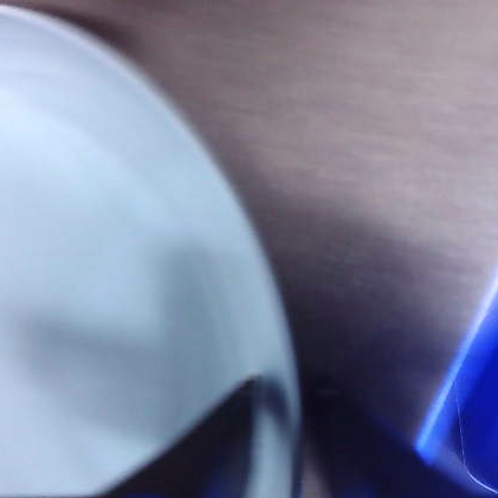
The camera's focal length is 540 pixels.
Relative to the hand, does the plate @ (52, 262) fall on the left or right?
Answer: left
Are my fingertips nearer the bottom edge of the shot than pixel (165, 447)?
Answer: no
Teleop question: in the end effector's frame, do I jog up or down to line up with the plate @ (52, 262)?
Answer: up
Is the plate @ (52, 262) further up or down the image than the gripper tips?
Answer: up
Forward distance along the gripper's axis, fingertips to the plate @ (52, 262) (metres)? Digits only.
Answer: 0.025
